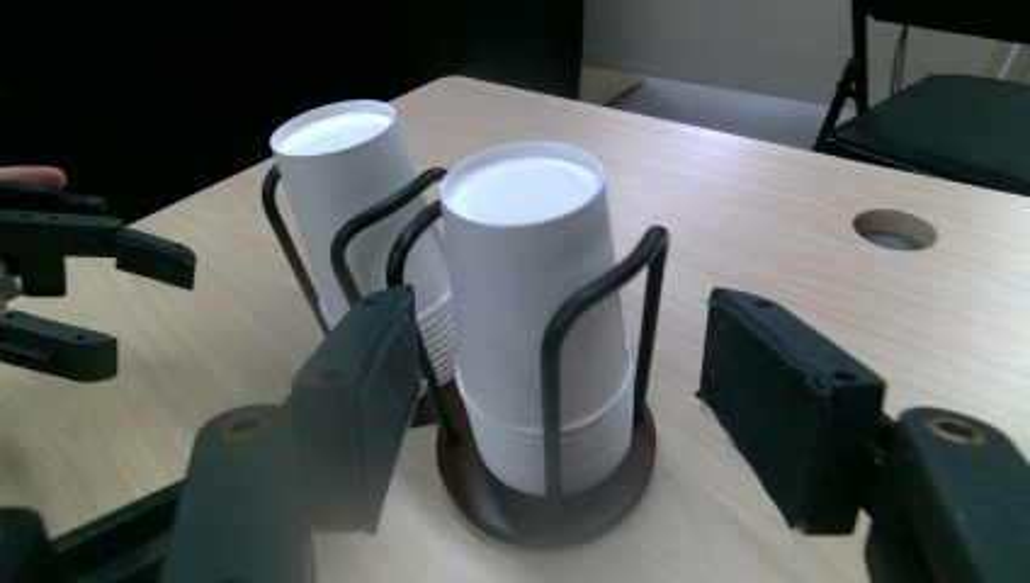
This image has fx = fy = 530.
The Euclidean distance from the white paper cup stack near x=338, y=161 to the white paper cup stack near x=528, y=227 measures 96 mm.
